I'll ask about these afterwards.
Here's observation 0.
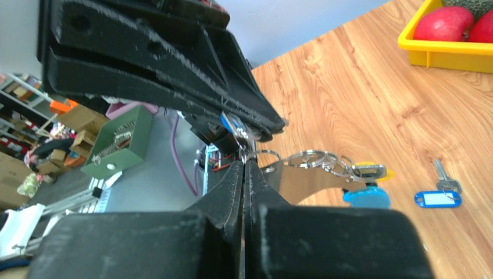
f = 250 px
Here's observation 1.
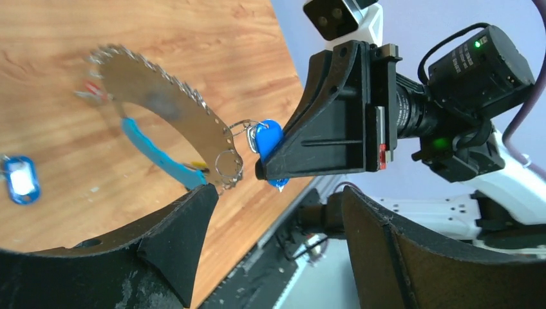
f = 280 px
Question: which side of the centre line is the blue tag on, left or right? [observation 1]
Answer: Left.

